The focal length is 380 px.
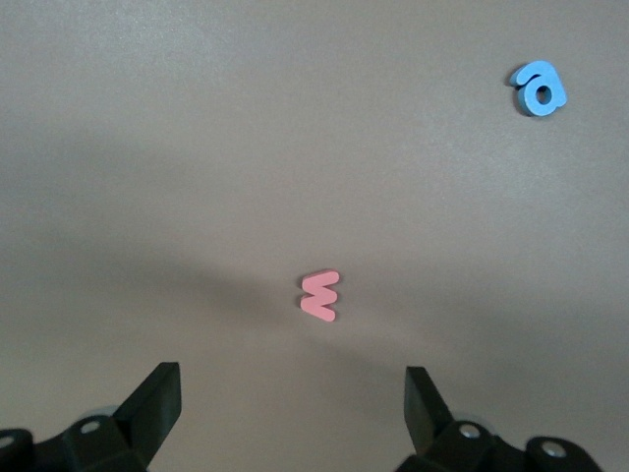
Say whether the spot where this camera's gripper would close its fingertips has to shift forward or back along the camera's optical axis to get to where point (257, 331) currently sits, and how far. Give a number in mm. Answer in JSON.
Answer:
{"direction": "forward", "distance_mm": 105}

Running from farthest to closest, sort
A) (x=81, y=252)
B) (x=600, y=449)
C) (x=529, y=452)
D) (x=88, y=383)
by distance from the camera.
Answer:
(x=600, y=449) > (x=88, y=383) > (x=81, y=252) > (x=529, y=452)

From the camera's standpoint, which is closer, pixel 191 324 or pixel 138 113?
pixel 138 113

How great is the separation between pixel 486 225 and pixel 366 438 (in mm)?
182

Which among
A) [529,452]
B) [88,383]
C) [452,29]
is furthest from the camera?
[88,383]

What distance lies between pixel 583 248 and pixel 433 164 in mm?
122

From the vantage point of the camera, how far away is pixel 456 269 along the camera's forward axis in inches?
10.34

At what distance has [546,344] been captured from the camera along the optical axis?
0.277m

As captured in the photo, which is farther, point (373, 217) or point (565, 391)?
point (565, 391)

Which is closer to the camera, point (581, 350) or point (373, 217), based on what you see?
point (373, 217)

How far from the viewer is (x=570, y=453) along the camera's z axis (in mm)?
93

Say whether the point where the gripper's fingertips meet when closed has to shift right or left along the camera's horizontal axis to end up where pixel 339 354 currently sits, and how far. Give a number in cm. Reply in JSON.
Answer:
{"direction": "right", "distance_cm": 2.6}

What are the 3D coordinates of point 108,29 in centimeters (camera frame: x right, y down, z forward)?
(-12.4, -12.6, 22.5)

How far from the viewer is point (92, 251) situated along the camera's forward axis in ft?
0.832

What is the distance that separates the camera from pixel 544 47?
233 mm

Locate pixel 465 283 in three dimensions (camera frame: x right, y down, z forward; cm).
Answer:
(10.3, 3.0, 26.5)

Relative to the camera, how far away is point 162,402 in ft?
0.441

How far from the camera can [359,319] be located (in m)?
0.269

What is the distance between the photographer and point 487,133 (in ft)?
0.798

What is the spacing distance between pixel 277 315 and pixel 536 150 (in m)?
0.204

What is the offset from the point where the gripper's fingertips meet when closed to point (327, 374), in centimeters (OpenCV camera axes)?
(1.8, 3.6, 11.4)

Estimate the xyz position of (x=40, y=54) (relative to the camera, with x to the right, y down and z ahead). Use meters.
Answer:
(-0.166, -0.111, 0.227)

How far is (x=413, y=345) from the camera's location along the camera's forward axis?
10.80 inches

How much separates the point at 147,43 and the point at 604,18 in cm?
27.7

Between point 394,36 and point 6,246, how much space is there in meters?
0.285

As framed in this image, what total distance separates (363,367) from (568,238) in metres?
0.169

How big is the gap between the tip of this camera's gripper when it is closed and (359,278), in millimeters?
111
